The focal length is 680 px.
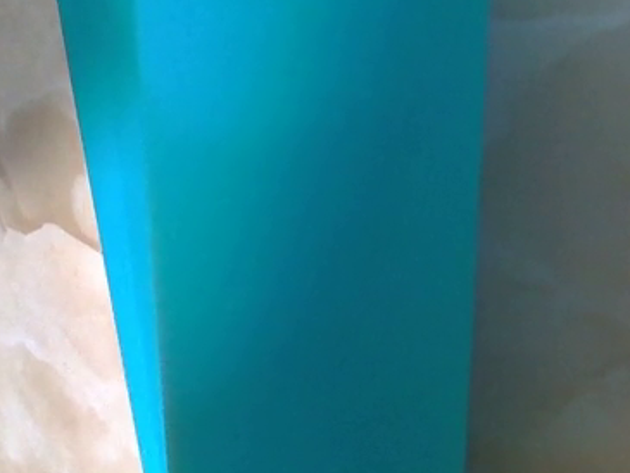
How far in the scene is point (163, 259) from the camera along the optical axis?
2.44 inches

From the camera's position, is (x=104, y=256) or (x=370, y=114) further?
(x=104, y=256)

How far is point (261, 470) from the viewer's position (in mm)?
62

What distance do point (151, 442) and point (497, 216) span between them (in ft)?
0.275

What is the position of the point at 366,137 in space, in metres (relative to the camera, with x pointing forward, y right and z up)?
(0.057, 0.004, 0.008)

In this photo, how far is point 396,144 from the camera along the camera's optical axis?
0.189 ft

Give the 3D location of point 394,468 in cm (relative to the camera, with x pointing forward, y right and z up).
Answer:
(6.3, 0.8, -2.2)

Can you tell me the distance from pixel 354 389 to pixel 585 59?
0.135 feet

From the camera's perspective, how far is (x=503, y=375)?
83 millimetres

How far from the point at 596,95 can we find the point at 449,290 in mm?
27

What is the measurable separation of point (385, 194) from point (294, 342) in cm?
1.5

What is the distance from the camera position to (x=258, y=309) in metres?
0.060

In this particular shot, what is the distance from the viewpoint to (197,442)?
6.4 cm

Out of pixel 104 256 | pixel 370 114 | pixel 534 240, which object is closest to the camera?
pixel 370 114

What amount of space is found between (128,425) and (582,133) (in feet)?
0.341

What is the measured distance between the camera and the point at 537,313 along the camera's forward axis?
79 millimetres

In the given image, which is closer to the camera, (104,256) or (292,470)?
(292,470)

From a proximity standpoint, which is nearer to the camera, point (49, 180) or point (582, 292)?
point (582, 292)

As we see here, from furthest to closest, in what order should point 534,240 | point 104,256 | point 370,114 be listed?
point 104,256, point 534,240, point 370,114

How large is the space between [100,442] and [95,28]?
0.280 feet

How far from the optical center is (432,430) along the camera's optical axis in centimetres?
6.4

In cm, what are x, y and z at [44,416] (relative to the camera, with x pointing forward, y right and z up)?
(15.6, -6.4, -4.3)

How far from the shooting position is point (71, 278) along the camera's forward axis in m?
0.136
